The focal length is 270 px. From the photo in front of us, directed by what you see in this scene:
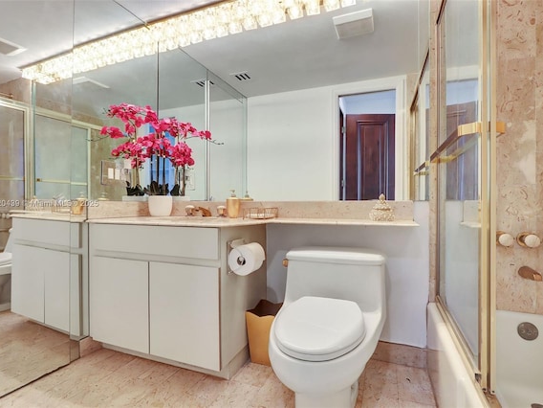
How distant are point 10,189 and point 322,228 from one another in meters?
1.66

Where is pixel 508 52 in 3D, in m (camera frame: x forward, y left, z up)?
(1.22, -1.11, 0.71)

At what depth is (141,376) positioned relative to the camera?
1.43 m

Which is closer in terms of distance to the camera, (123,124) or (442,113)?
(442,113)

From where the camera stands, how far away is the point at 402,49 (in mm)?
1526

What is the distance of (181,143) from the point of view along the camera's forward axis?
1971 millimetres

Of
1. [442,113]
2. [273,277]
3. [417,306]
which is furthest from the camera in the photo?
[273,277]

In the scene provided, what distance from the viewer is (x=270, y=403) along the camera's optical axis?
121cm

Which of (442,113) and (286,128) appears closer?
(442,113)

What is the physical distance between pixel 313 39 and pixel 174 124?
3.58ft

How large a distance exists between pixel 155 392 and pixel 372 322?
1077 mm

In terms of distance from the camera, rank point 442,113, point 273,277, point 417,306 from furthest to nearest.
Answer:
point 273,277 > point 417,306 > point 442,113

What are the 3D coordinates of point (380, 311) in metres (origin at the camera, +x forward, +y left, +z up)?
(1.23, -0.51, -0.50)

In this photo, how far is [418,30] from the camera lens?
4.96 ft

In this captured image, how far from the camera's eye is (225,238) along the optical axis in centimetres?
133

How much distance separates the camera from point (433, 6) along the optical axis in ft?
4.47

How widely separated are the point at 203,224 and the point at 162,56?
156cm

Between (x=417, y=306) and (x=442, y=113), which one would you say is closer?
(x=442, y=113)

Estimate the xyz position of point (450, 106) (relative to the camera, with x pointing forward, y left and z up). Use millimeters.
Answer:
(1089, -748, 404)

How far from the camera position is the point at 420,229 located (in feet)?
4.71

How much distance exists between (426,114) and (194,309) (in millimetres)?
1549

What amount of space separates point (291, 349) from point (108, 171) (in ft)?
5.53

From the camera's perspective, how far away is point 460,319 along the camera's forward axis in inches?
37.5
